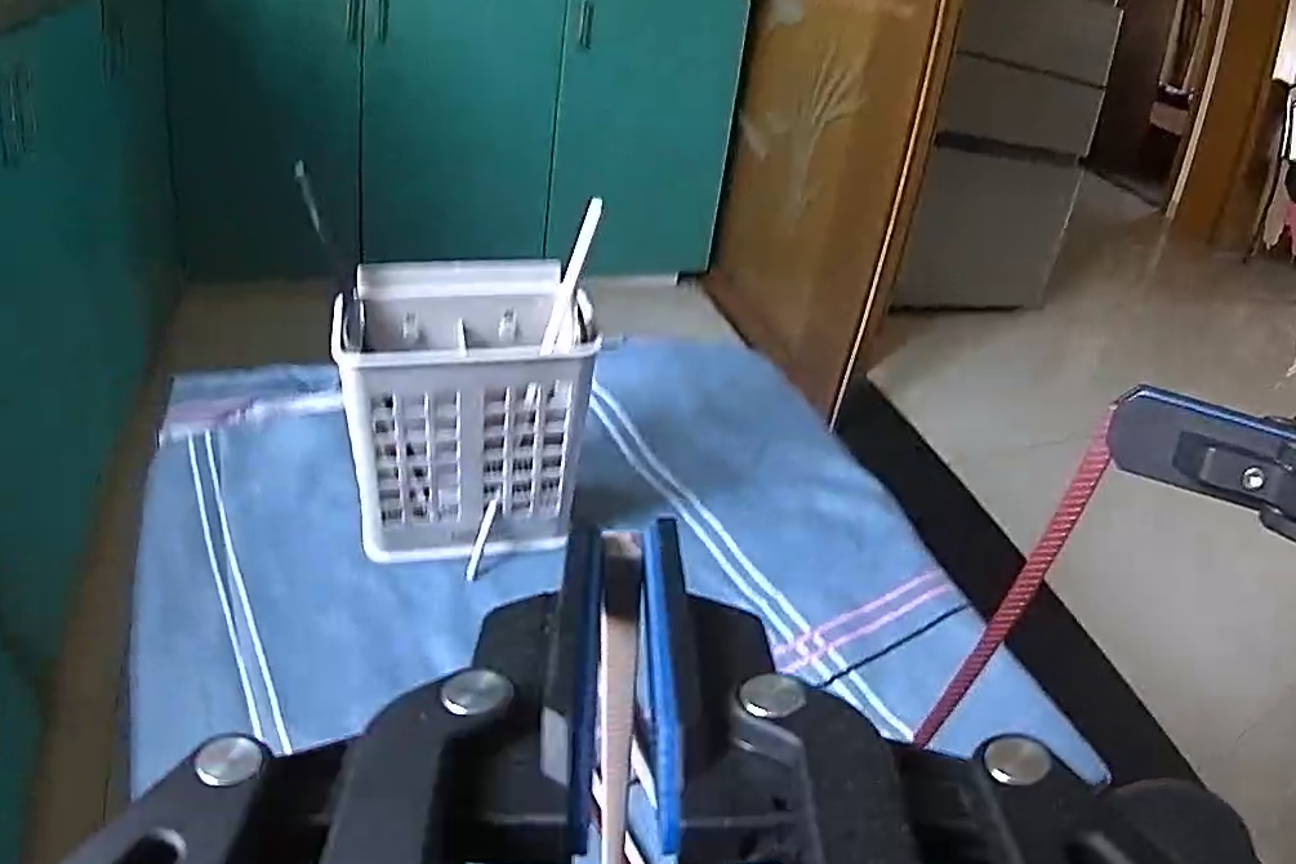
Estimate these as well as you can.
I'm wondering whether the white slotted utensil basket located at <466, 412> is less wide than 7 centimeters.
No.
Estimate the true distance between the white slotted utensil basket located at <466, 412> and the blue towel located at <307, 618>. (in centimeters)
16.1 centimeters.
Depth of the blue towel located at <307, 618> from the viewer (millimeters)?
425 millimeters.
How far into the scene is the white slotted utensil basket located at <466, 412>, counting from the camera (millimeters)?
426 millimeters.
